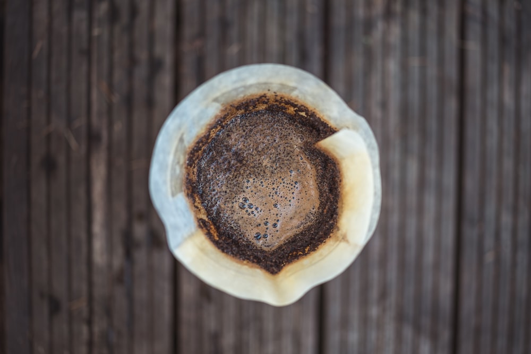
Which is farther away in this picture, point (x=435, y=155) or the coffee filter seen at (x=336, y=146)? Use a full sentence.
Between point (x=435, y=155) and the coffee filter seen at (x=336, y=146), the greater distance from the camera belongs to point (x=435, y=155).
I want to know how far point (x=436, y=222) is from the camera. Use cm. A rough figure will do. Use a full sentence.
The distance from the camera to point (x=436, y=222) is 30 cm.
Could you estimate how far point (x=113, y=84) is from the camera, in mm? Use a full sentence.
The estimated depth of point (x=113, y=84) from the camera is 297 mm.
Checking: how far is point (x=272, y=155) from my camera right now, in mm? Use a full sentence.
The distance between the lens and point (x=272, y=155) is 273 mm.
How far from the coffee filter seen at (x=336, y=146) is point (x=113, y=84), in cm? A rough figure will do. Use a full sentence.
The distance separating point (x=113, y=84) and the coffee filter seen at (x=336, y=146) is roughly 16 cm.
